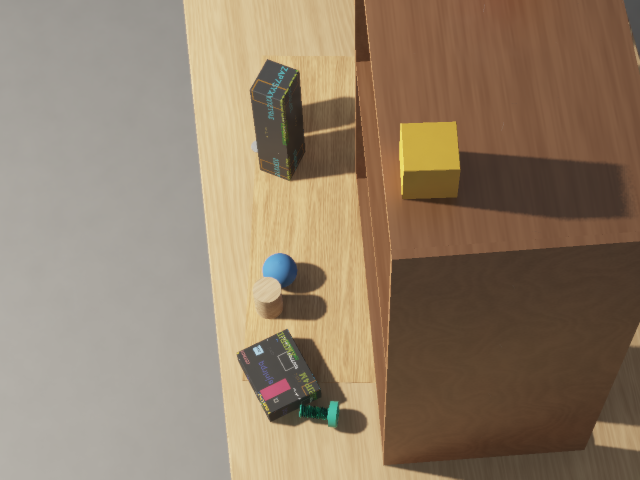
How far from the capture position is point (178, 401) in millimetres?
2398

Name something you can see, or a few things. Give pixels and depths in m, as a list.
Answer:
- cube (429, 160): 1.105 m
- box (278, 119): 1.633 m

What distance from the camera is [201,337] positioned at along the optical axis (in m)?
2.454

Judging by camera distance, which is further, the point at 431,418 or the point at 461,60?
the point at 431,418

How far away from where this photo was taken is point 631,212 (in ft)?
3.706

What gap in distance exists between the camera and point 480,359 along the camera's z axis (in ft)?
4.315

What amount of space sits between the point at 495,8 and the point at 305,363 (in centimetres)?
54.8

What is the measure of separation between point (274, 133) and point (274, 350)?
0.872 feet

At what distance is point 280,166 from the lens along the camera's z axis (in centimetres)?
173.3

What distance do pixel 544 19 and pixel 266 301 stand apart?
0.553 meters

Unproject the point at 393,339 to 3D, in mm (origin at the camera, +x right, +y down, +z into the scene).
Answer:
(68, 92, 1258)

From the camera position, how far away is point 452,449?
1.544 m

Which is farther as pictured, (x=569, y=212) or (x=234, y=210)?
(x=234, y=210)

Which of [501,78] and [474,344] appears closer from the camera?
[501,78]

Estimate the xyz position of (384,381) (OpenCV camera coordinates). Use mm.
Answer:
(76, 168, 1615)

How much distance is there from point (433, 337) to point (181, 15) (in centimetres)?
167.3

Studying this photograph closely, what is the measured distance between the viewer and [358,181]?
1.744 meters

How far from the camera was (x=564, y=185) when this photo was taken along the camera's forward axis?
114.3 cm
